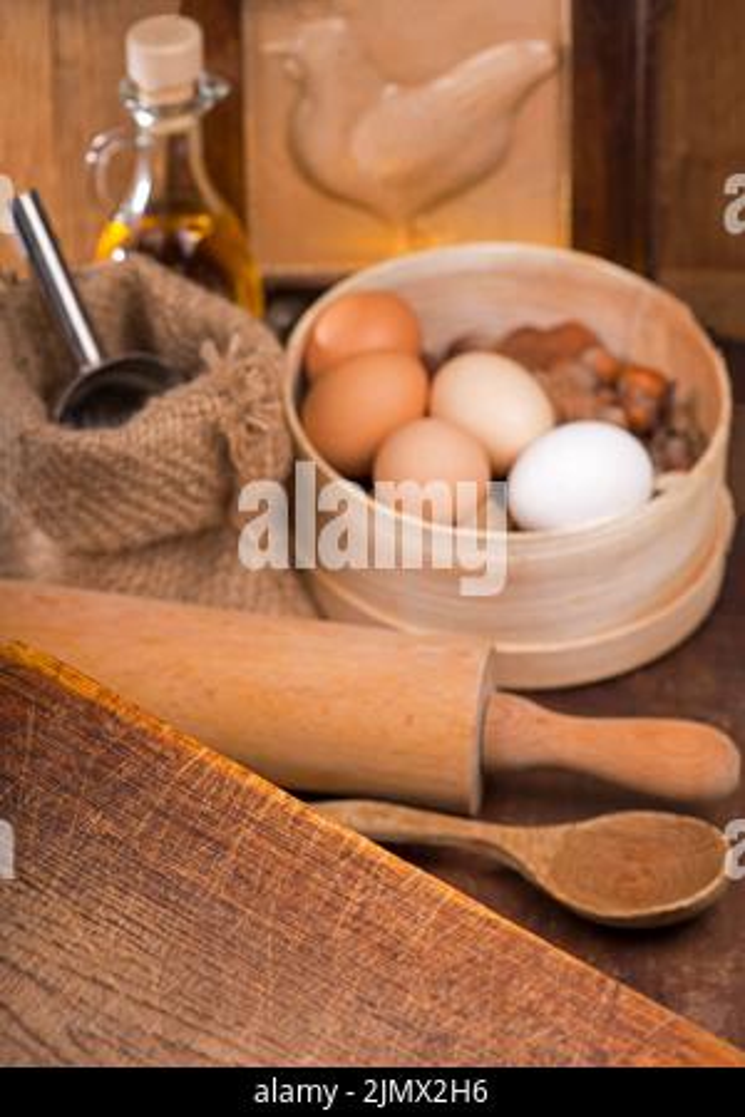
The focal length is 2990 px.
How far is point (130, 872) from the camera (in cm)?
101.5
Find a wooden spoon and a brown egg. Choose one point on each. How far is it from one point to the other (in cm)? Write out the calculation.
Wooden spoon: at (577, 855), depth: about 113.4 cm
Brown egg: at (363, 408), depth: about 124.9 cm
Gap across the image: about 19.3 cm
Depth gap = 124.9 - 113.4 = 11.5 cm
Distance = sqrt(gap across the image^2 + depth gap^2) = sqrt(19.3^2 + 11.5^2) = 22.5 cm
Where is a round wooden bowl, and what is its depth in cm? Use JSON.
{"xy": [572, 567], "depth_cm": 120.3}
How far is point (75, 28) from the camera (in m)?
1.354
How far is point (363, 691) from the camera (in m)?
1.160
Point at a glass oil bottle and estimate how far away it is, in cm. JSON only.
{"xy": [172, 167], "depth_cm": 134.7}
